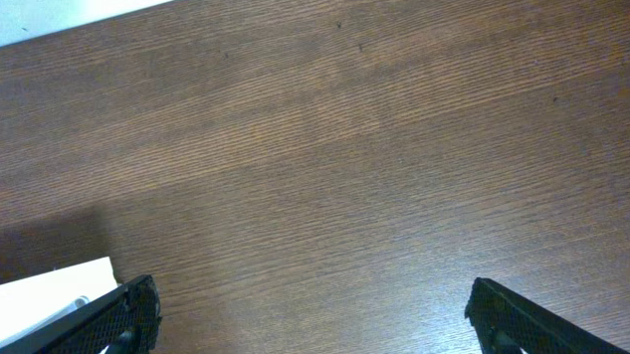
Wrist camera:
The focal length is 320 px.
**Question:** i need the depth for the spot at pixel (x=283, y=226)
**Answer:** 26.4 centimetres

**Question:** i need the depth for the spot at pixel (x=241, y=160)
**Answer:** 26.5 centimetres

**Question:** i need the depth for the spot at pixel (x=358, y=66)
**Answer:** 26.5 centimetres

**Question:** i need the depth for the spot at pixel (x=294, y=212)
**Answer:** 26.4 centimetres

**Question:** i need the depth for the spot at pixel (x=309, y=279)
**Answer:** 26.3 centimetres

